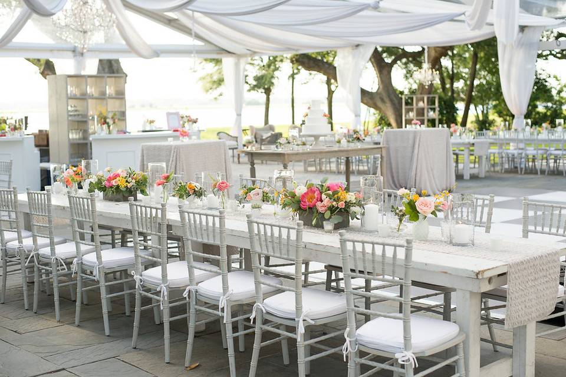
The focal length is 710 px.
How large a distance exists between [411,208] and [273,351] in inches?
50.0

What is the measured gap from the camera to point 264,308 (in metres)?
3.57

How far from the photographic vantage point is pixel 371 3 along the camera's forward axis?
912cm

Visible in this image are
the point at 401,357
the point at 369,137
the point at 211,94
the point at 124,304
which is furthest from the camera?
the point at 211,94

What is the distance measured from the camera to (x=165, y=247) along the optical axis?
407 cm

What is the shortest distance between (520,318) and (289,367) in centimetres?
131

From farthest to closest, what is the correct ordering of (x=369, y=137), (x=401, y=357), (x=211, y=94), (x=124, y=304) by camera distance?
1. (x=211, y=94)
2. (x=369, y=137)
3. (x=124, y=304)
4. (x=401, y=357)

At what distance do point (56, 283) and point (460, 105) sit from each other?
81.6 ft

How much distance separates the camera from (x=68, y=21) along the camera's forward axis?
32.1 ft

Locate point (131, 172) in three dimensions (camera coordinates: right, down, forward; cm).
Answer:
(-119, -13, 557)

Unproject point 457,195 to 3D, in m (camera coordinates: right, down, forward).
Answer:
(0.87, 0.04, 3.54)

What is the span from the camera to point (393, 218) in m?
3.81

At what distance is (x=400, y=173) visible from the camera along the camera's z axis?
1097 cm

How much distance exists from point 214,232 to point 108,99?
9280mm

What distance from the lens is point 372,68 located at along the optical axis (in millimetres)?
23953

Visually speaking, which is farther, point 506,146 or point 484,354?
point 506,146

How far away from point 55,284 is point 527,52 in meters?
12.2

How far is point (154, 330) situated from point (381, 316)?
2148mm

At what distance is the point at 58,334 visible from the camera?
15.2 feet

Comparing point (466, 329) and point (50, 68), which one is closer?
point (466, 329)

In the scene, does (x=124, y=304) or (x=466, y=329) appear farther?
(x=124, y=304)

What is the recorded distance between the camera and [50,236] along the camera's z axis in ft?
16.3

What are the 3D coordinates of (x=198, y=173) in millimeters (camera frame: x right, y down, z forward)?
(-607, -108, 5098)
